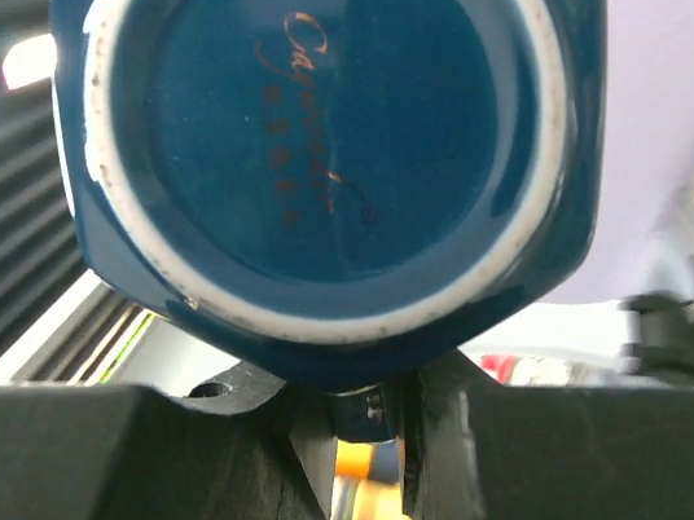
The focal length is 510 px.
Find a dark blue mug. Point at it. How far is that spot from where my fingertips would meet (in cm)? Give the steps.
Where the fingertips would meet: pixel (371, 292), depth ~ 14.9 cm
Dark blue mug: pixel (329, 127), depth ~ 7.3 cm
Forward = object depth - fingertip depth = 7.3 - 14.9 = -7.6 cm
Right of the fingertips ~ -0.3 cm
Down from the fingertips ~ -3.3 cm
Straight-line distance = sqrt(forward**2 + right**2 + down**2) = sqrt((-7.6)**2 + (-0.3)**2 + (-3.3)**2) = 8.3 cm
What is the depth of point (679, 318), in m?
0.507
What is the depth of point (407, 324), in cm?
7.2
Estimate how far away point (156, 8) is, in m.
0.070
